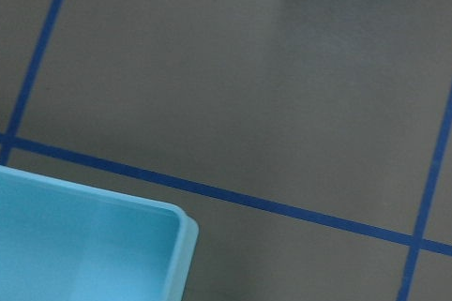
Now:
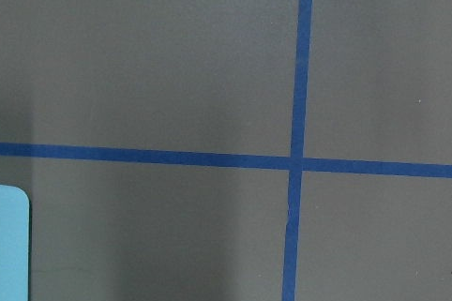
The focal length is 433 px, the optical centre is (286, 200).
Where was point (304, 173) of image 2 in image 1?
[421, 250]
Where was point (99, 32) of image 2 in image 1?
[281, 109]
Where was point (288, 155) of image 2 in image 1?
[411, 234]
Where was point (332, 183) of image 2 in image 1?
[442, 263]
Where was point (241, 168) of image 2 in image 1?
[371, 237]
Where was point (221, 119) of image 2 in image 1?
[363, 195]
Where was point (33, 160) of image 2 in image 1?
[207, 199]
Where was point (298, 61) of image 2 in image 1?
[432, 162]
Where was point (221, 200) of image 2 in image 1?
[351, 259]
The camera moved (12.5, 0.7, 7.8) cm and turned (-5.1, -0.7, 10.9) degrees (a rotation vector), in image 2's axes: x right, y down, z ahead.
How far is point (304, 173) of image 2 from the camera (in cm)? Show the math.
In image 1: (421, 250)
Lens distortion: small
Corrected for the turn = (421, 250) rotated by (5.1, 0.7, -10.9) degrees = (430, 185)
Parallax in x = 430 - 304 = 126 px
Pixels from centre = 430 - 286 = 144 px
Depth = (focal length * move right - pixels from centre * move ahead) / parallax = (433 * 12.5 - 144 * 7.8) / 126 = (5412.5 - 1123.2) / 126 = 4289.3 / 126 = 34.0 cm
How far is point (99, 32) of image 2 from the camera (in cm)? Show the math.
In image 1: (281, 109)
Lens distortion: small
Corrected for the turn = (281, 109) rotated by (5.1, 0.7, -10.9) degrees = (265, 70)
Parallax in x = 265 - 99 = 166 px
Pixels from centre = 265 - 286 = -21 px
Depth = (focal length * move right - pixels from centre * move ahead) / parallax = (433 * 12.5 - (-21) * 7.8) / 166 = (5412.5 - (-163.8)) / 166 = 5576.3 / 166 = 33.6 cm
